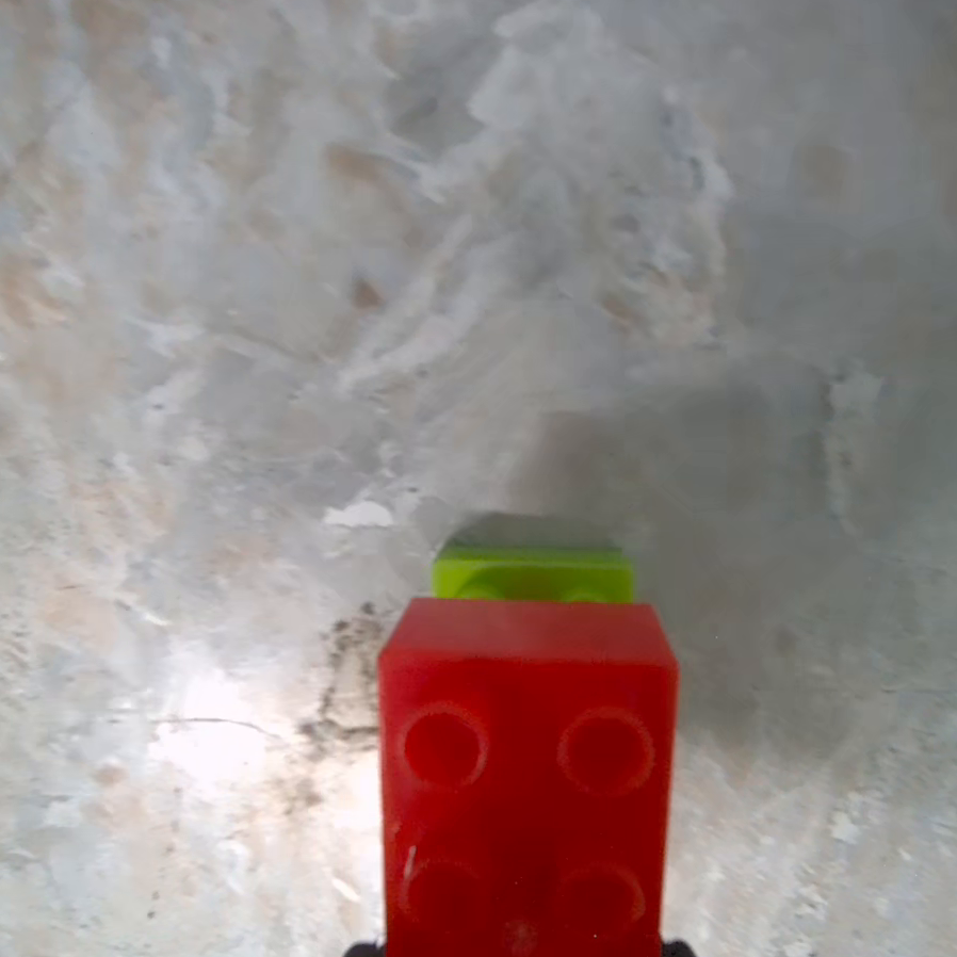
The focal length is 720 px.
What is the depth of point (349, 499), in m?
0.119
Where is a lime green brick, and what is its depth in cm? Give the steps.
Position in the image: (470, 569)
Opposite edges: (433, 571), (633, 576)
Span in the image = sqrt((633 - 433)^2 + (576 - 571)^2) = 200 px
Actual span ≈ 3.1 cm
Depth = focal length * actual span / span in the image = 720 * 3.1 / 200 = 11.2 cm
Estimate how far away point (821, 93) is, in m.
0.105
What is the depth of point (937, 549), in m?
0.118
